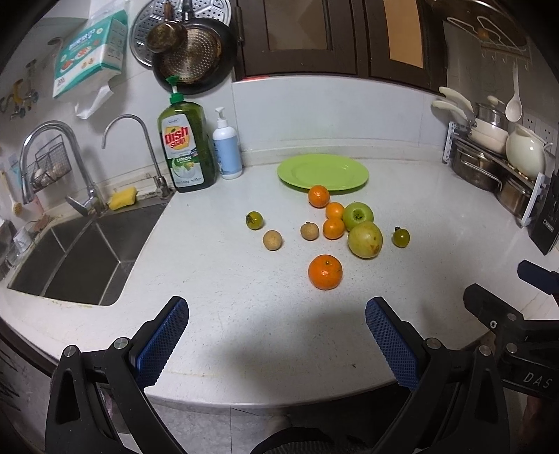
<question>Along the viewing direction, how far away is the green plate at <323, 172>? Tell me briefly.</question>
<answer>50.8 centimeters or so.</answer>
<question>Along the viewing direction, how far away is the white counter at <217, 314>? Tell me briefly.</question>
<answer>23.9 centimeters or so.</answer>
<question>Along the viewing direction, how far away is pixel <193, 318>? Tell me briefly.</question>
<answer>23.5 centimeters or so.</answer>
